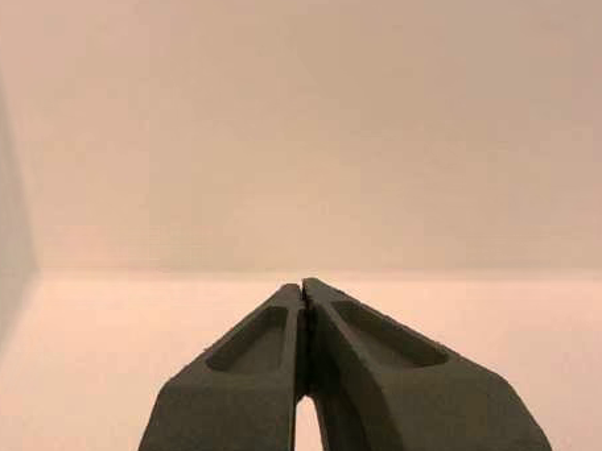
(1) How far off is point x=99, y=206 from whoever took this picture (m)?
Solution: 0.48 m
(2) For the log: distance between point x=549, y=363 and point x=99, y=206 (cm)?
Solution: 40 cm
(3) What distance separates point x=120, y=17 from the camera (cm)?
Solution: 40 cm
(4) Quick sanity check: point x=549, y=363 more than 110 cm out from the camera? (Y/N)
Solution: N
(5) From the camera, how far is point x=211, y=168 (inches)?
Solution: 18 in
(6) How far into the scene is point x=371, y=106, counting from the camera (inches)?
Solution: 18 in
